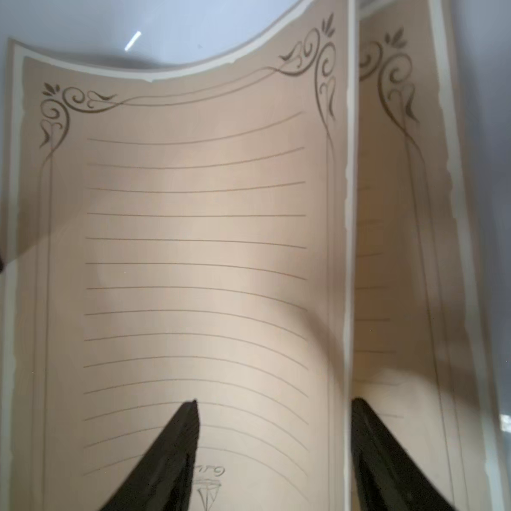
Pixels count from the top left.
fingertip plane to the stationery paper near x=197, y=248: 2.7 in.
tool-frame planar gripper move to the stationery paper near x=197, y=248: Left by 1.4 in, up by 1.0 in.
